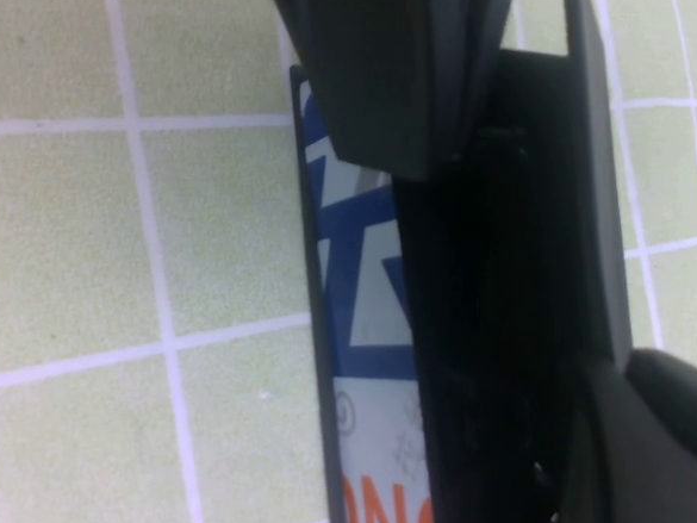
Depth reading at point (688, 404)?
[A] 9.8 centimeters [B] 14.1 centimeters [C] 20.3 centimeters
A
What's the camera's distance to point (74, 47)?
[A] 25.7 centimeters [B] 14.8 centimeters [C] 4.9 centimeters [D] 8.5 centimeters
B
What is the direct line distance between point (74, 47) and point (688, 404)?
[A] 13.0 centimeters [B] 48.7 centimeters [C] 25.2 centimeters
A
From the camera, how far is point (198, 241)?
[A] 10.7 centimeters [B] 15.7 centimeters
B
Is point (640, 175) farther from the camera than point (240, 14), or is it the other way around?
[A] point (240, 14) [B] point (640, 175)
B
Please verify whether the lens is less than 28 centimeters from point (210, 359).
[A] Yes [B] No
A
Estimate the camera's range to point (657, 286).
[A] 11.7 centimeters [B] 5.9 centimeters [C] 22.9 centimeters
C
